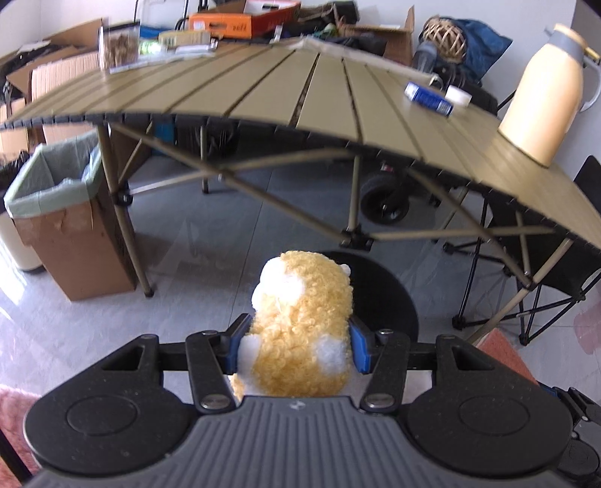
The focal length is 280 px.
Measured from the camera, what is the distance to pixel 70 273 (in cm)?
49.3

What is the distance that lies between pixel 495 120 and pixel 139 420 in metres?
0.846

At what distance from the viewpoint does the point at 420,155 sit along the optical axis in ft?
0.758

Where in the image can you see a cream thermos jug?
[545,100]

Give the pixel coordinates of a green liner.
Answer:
[55, 200]

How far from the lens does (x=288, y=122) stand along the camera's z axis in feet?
0.744

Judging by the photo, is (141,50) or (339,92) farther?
(141,50)

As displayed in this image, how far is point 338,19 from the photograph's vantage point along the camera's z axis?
28.52 inches

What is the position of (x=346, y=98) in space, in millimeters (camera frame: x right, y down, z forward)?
(58, -191, 313)

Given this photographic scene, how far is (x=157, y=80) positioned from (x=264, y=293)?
34.9 centimetres

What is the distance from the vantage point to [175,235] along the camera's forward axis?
775 millimetres

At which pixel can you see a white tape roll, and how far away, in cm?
(458, 96), 50.9 cm

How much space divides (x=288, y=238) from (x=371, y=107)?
566 millimetres

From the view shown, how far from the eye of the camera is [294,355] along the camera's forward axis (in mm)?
110

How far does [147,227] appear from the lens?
776 millimetres

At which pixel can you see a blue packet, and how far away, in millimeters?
[428,97], 383 millimeters

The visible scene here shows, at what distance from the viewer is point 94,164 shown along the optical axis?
398mm

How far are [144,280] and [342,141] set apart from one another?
1.838 ft

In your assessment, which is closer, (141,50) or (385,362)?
(385,362)

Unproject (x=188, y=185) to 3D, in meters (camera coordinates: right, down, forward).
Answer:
(-0.400, -0.234, 0.935)

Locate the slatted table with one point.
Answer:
(263, 86)

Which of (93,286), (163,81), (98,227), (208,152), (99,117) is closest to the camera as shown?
(99,117)

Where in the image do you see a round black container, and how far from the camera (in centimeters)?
(391,300), 44.3 centimeters
